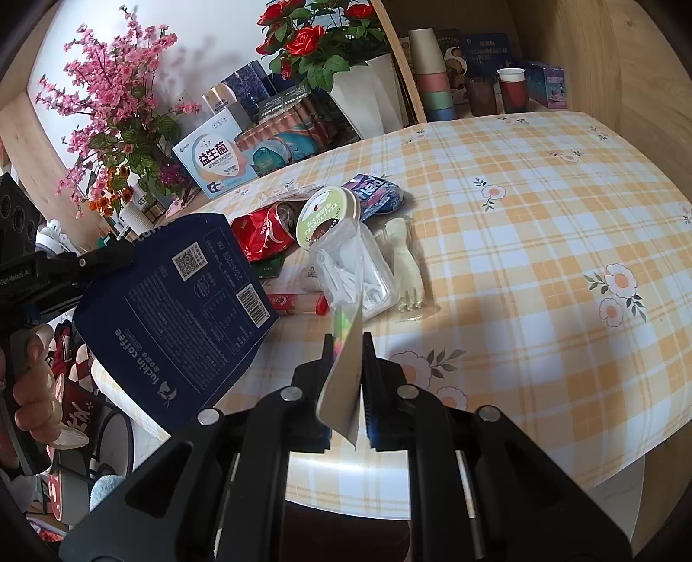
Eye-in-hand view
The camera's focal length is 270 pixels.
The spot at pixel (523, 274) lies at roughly 19.1 centimeters from the camera.
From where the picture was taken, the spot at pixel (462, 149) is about 35.5 centimeters away.
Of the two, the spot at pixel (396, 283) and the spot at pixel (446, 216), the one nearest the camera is the spot at pixel (396, 283).
